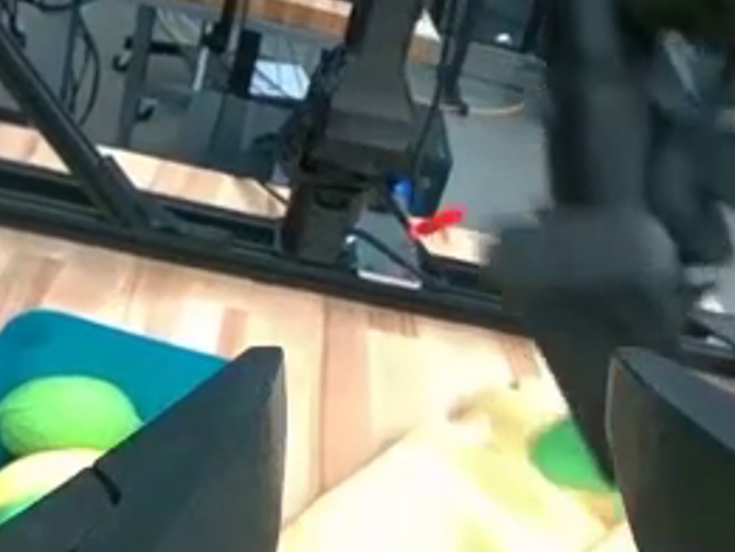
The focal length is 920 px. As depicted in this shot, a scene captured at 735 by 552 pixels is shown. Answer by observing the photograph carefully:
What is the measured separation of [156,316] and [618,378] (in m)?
0.537

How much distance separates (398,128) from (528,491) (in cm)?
25.4

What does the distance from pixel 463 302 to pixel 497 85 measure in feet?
13.321

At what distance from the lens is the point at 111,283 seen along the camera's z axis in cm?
63.5

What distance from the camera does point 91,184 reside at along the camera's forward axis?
0.660 metres

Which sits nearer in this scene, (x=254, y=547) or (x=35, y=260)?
(x=254, y=547)

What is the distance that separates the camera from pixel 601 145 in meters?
0.311

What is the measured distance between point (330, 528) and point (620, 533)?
173 millimetres

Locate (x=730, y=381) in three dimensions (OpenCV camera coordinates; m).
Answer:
(0.294, 0.085, 0.740)

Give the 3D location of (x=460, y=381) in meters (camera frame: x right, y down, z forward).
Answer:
(0.064, 0.072, 0.639)

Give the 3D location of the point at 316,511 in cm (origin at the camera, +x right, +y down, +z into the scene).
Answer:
(-2.6, 11.9, 47.5)

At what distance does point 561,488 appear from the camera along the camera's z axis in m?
0.544

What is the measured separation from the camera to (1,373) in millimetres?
442

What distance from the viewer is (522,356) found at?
691 millimetres

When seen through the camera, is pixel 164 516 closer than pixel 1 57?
Yes

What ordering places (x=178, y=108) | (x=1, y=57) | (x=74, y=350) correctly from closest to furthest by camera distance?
(x=74, y=350), (x=1, y=57), (x=178, y=108)

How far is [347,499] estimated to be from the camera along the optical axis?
0.487m

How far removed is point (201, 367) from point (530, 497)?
0.206 m

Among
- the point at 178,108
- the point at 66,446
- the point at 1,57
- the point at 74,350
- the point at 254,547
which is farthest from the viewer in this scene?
the point at 178,108

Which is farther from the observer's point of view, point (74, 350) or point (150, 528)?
point (74, 350)

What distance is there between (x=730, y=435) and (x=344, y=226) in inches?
23.87

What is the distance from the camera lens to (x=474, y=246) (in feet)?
2.675

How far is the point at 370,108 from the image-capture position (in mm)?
621
